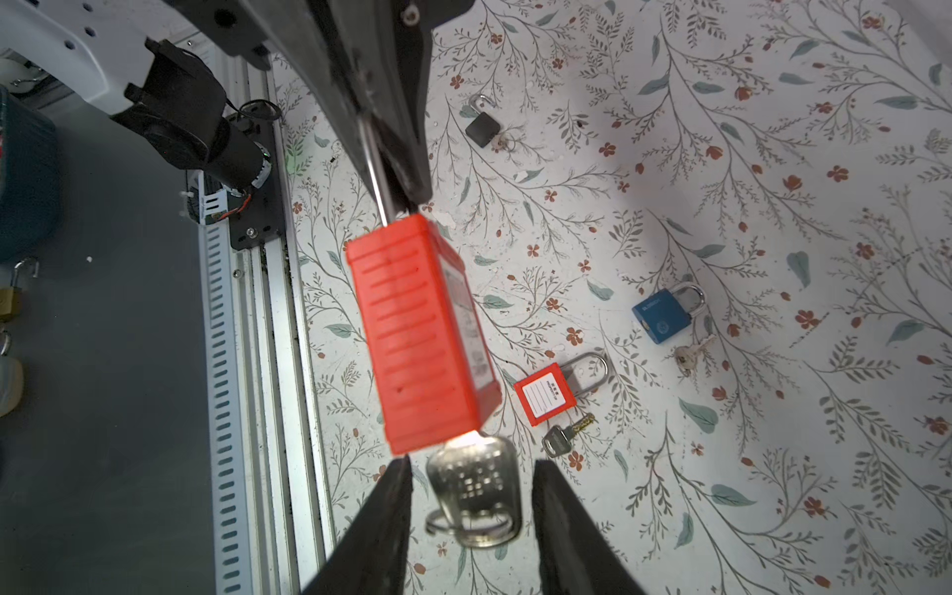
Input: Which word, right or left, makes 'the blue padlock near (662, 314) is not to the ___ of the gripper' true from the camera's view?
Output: left
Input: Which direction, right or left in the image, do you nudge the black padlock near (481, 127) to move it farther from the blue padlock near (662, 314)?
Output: left
